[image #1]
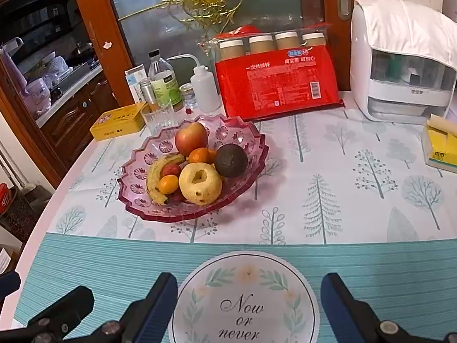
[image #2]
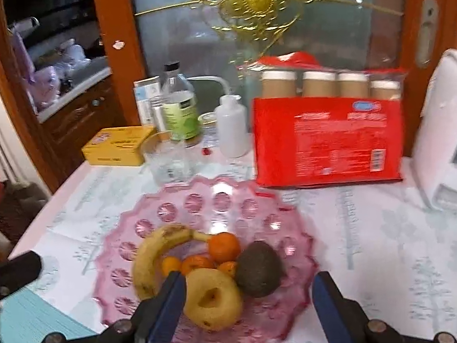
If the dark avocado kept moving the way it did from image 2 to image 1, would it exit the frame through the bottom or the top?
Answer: the top
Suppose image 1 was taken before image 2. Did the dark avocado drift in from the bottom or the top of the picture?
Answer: the top
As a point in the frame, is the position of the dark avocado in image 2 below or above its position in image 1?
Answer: below
